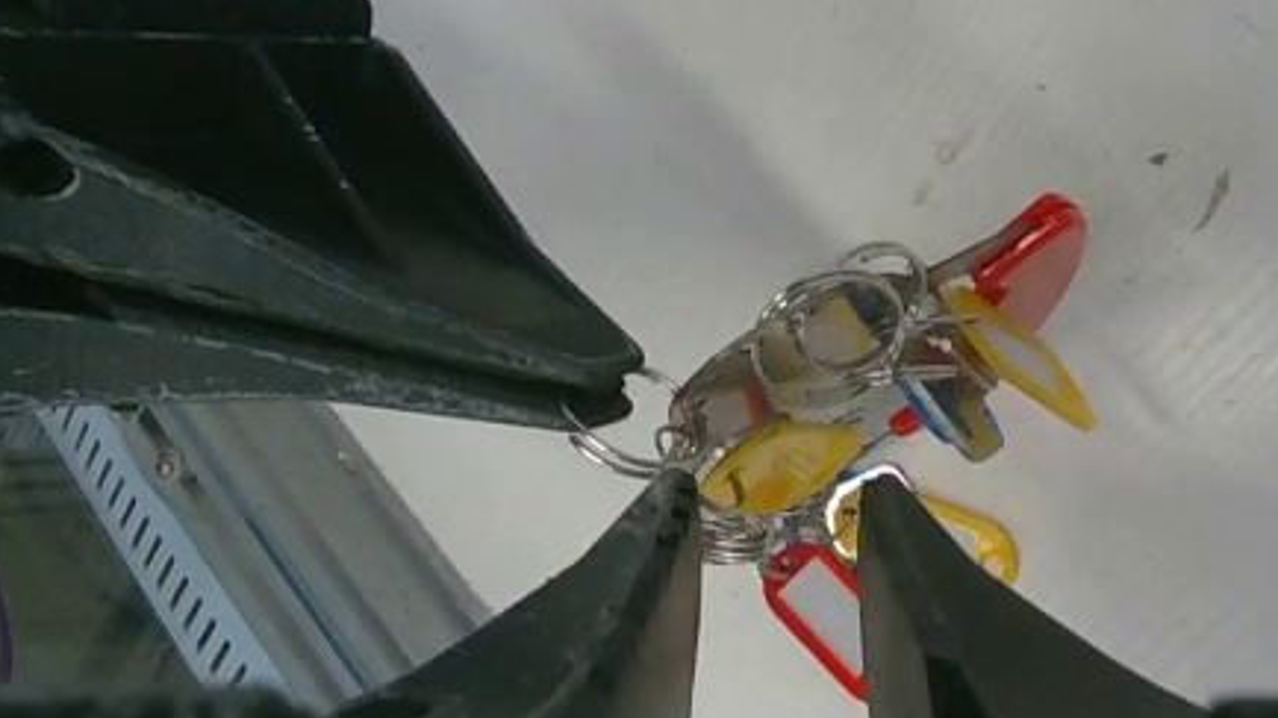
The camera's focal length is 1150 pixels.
[request] If the yellow tag at 781,463 and the red tag at 808,581 were lined up directly in front of the lens without changing how far each is from it, which would stay fully visible, the yellow tag at 781,463 or the red tag at 808,581?
[reply] the yellow tag
[request] Pulled directly away from the camera, would the yellow tag at 781,463 lead the way ahead of the red tag at 808,581?
[reply] no
